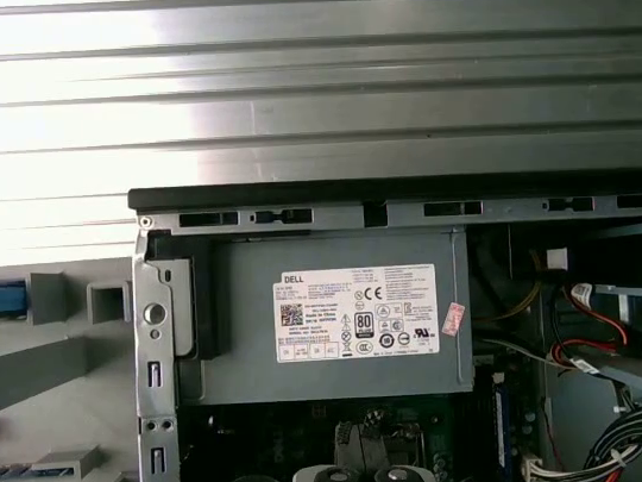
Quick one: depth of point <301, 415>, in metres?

Estimated at 0.352 metres.

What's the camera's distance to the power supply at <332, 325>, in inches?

Somewhere near 8.7 inches.

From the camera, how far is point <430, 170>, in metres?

It's about 0.383 metres away.

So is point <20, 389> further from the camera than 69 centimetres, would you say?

No.

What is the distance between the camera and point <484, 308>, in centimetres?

It's about 36.8 centimetres away.

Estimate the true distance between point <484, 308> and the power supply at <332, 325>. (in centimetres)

About 19.3 centimetres, straight-line.

